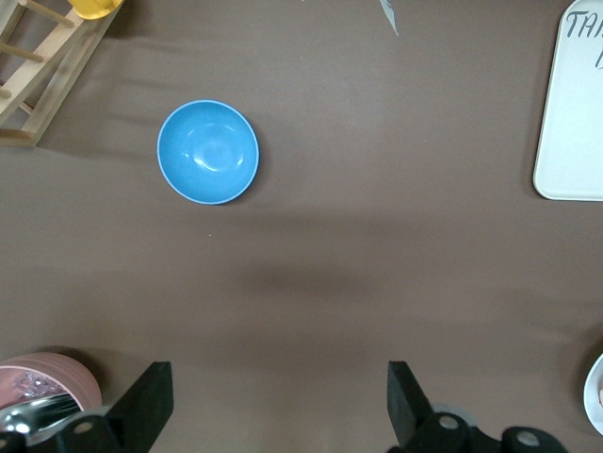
[request] How far into the scene is the point at [104, 303], counting from the camera? Give it in centimetres. Answer in a sentence.
[reply] Looking through the camera, the point at [104, 303] is about 58.9 cm away.
[request] distance from camera to the point at [203, 25]? Give it in centimetres. Answer in a sentence.
[reply] The range from the camera to the point at [203, 25] is 49.7 cm.
[request] closer to camera: the point at [551, 396] or the point at [24, 132]? Answer in a sentence.
[reply] Of the two, the point at [551, 396] and the point at [24, 132], the one nearest the camera is the point at [24, 132].
[request] Determine whether the point at [456, 327] is located at a distance greater than 100 cm from the camera. (Y/N)
[reply] N.
[request] In this picture, how far from the camera is the point at [369, 213]? Give it in centimetres. Answer in a sentence.
[reply] From the lens, the point at [369, 213] is about 54.7 cm away.
[request] Depth of the point at [456, 159] from the viewer? Give it in centimetres. Answer in a sentence.
[reply] The depth of the point at [456, 159] is 52.7 cm.
[request] How far is the point at [456, 159] from the point at [203, 25]? Give it in centimetres. Answer in a sentence.
[reply] The distance from the point at [456, 159] to the point at [203, 25] is 40.2 cm.
